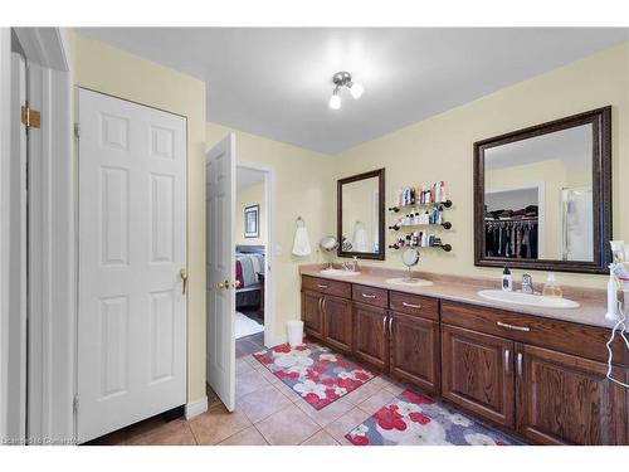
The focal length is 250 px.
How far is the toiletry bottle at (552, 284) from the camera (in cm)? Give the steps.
Edge pixels: (552, 272), (552, 296)
True size ≈ 15.5 cm
Size in pixels = 296 - 272 = 24 px
Depth = focal length * true size / size in pixels = 250 * 15.5 / 24 = 161.5 cm
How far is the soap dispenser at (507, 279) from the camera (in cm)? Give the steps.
Edge pixels: (507, 265), (507, 291)
True size ≈ 18.2 cm
Size in pixels = 291 - 265 = 26 px
Depth = focal length * true size / size in pixels = 250 * 18.2 / 26 = 175.0 cm
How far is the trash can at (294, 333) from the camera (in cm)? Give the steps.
Edge pixels: (295, 320), (295, 347)
True size ≈ 30.3 cm
Size in pixels = 347 - 320 = 27 px
Depth = focal length * true size / size in pixels = 250 * 30.3 / 27 = 280.6 cm
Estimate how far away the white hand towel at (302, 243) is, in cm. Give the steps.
Edge pixels: (301, 226), (301, 256)
True size ≈ 35.6 cm
Size in pixels = 256 - 226 = 30 px
Depth = focal length * true size / size in pixels = 250 * 35.6 / 30 = 296.7 cm
